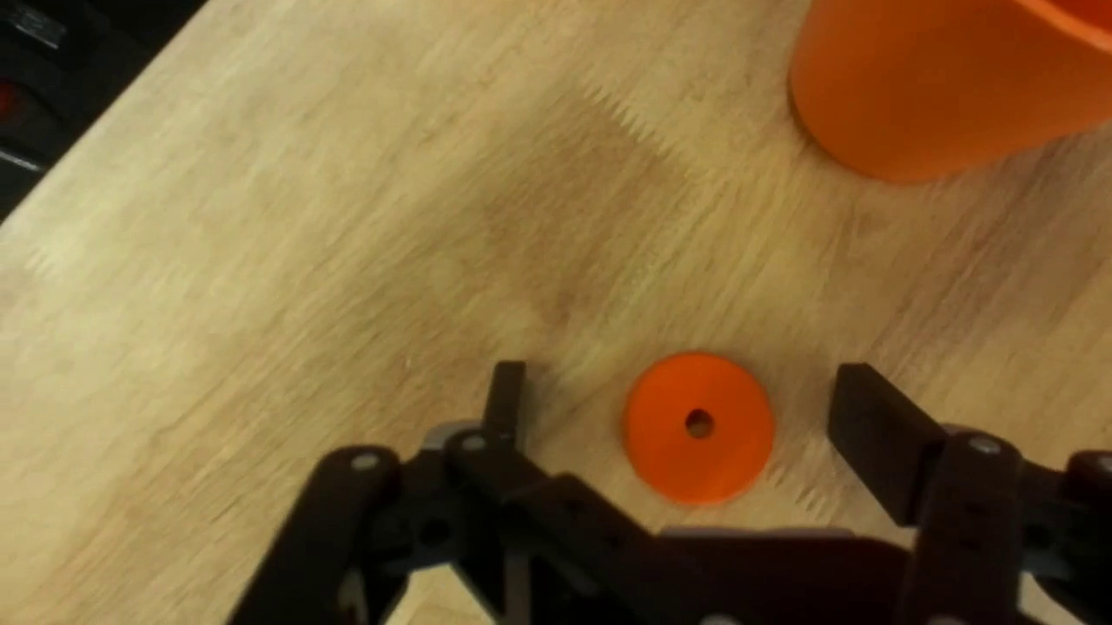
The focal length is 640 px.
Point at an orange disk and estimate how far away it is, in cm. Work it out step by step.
Pixel: (665, 433)
Opposite edges: (633, 385), (761, 470)
Apparent size = sqrt((761 - 633)^2 + (470 - 385)^2) = 154 px
Actual size ≈ 3.7 cm
Depth = focal length * actual size / apparent size = 640 * 3.7 / 154 = 15.4 cm
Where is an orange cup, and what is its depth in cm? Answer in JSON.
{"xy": [943, 86], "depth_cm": 11.3}
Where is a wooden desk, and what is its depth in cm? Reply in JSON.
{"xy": [303, 305], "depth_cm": 16.9}
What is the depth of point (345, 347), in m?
0.17
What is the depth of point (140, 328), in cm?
16.9
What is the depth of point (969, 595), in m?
0.07
